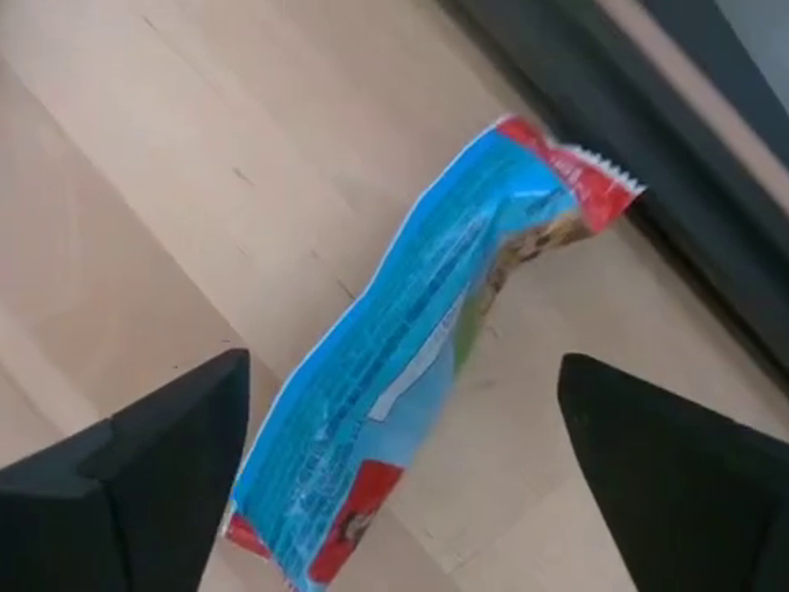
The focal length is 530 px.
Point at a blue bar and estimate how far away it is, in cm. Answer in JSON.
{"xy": [411, 346], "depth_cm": 12.0}
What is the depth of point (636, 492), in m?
0.084
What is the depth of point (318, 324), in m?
0.147
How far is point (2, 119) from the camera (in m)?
0.153
